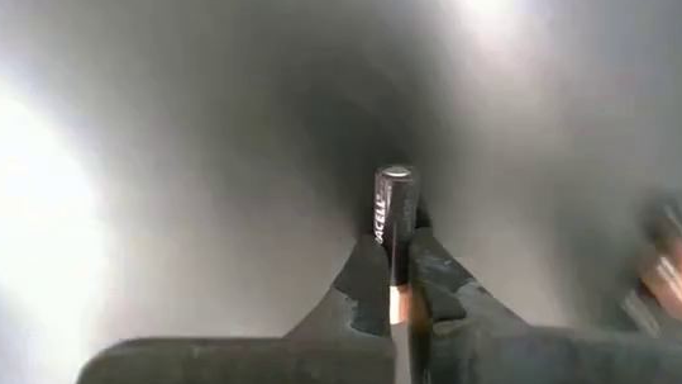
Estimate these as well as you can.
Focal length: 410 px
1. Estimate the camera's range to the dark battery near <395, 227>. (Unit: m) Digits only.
0.110
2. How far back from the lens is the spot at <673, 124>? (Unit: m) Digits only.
0.106
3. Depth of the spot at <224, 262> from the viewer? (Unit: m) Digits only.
0.131
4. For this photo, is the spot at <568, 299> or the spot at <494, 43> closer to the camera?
spot at <494, 43>
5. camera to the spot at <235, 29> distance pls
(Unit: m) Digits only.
0.107
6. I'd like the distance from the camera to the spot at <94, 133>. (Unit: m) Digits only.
0.120
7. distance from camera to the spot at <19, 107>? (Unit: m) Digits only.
0.119
